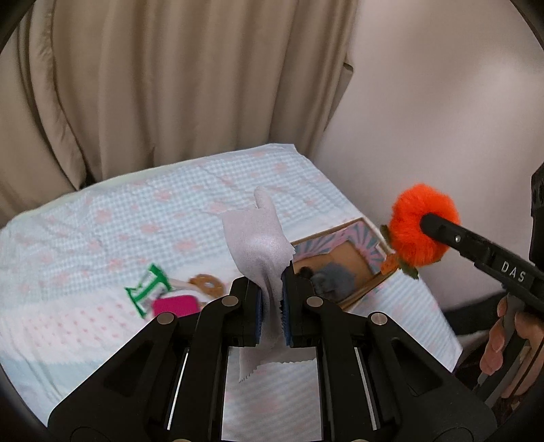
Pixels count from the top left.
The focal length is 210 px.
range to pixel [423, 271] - 61.5 cm
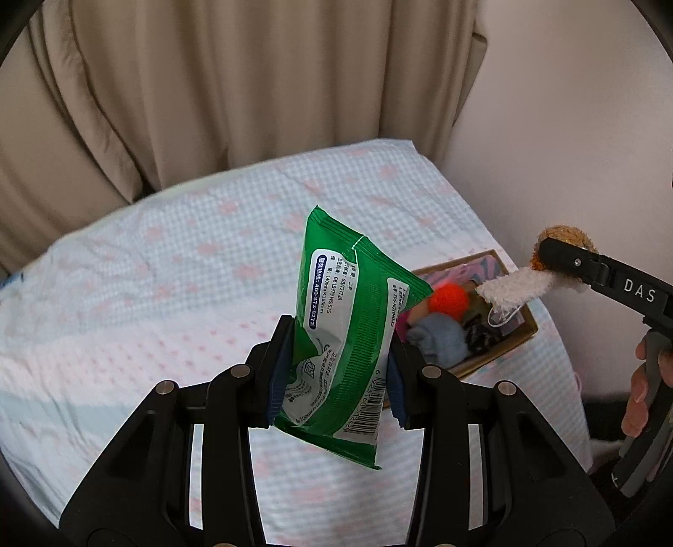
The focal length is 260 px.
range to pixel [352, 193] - 57.9 cm
